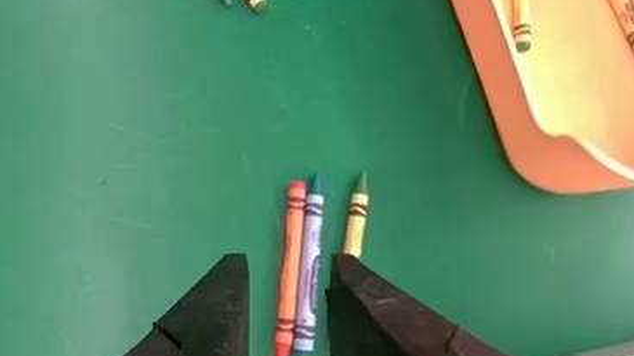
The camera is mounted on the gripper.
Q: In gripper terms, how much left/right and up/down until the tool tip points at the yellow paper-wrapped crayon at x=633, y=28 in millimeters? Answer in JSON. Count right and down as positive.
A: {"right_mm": 211, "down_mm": -32}
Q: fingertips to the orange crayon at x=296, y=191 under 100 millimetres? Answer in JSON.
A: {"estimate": false}
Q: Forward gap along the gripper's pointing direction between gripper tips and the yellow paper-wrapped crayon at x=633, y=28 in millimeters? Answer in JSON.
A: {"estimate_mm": 238}
